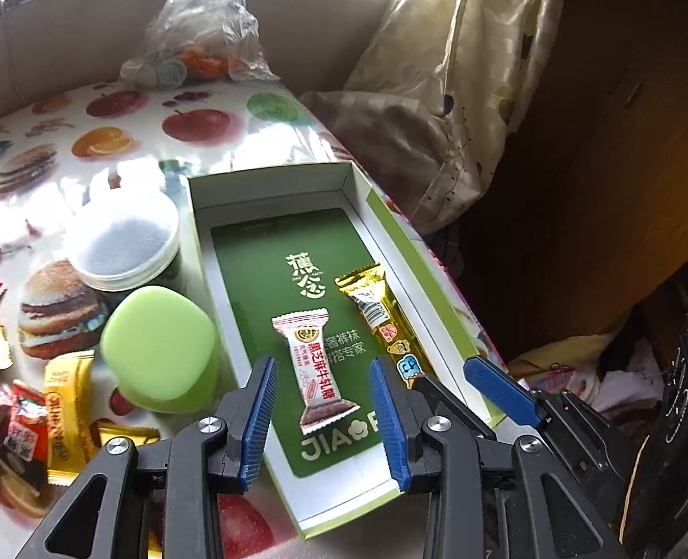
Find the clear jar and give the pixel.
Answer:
(127, 244)

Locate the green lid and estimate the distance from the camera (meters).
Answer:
(157, 346), 0.111 meters

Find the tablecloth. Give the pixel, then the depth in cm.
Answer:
[119, 157], 23.9 cm

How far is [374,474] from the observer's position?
0.162 metres

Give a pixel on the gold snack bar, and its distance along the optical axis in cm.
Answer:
[374,310], 20.3 cm

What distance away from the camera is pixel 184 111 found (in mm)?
311

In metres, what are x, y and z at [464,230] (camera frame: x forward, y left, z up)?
(0.822, -0.337, 0.135)

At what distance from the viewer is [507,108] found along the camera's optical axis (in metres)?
0.479

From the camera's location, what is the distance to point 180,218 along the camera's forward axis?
223mm

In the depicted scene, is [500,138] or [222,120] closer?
[222,120]

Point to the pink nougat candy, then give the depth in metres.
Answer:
(315, 372), 0.171 metres

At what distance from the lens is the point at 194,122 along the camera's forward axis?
30.2 cm

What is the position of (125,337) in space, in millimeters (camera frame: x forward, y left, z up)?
(105, 90, -24)

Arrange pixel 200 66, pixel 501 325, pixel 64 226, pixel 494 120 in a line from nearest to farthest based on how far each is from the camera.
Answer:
pixel 64 226
pixel 200 66
pixel 494 120
pixel 501 325

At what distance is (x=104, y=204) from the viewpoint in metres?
0.140

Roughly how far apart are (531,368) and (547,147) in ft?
1.904

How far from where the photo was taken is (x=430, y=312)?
22.6 centimetres

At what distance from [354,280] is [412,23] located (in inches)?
24.28

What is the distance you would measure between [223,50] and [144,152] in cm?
19.0

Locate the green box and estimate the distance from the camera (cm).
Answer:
(359, 183), 26.7 cm

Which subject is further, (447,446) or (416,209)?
(416,209)

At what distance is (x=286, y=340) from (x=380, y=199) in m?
0.137

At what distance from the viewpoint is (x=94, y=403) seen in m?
0.131
